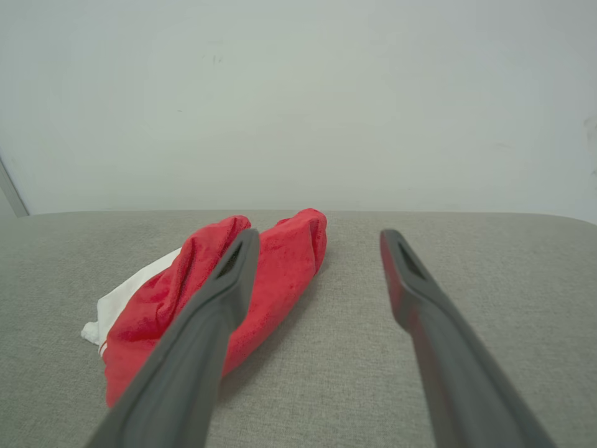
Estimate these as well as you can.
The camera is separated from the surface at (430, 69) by 53.5 cm.
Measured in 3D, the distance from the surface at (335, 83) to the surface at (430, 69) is 17.5 cm.
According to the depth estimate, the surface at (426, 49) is 52.3 cm from the camera.
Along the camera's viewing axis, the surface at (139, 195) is 78.2 cm out.
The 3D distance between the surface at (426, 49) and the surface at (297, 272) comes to 48.7 cm.
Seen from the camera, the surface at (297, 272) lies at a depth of 28.3 cm.
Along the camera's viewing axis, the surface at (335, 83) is 57.7 cm out.
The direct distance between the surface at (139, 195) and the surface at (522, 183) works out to 87.5 cm.
